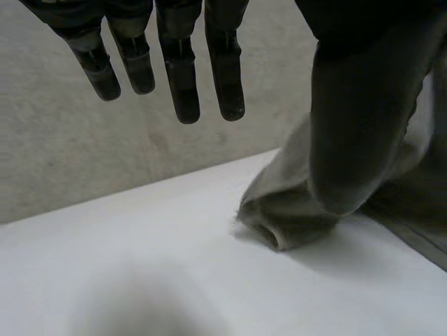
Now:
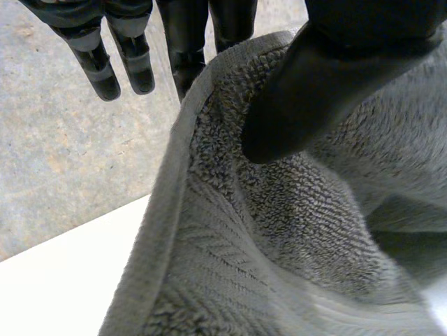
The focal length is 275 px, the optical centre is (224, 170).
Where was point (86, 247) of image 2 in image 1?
out of view
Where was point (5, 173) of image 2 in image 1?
out of view
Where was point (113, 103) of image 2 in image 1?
[63, 96]
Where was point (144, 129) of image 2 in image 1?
[92, 129]
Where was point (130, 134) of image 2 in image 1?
[78, 132]
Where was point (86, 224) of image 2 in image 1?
[8, 224]
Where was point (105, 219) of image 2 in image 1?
[31, 221]
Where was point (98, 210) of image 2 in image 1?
[27, 210]
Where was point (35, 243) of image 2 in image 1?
out of view
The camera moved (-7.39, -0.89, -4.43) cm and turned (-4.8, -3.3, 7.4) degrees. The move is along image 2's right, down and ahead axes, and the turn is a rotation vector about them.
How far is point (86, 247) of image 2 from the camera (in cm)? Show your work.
In image 1: out of view, so can't triangulate
Depth by eye ~ 52.1 cm
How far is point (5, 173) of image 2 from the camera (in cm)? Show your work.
In image 1: out of view, so can't triangulate
Depth by eye ~ 55.7 cm
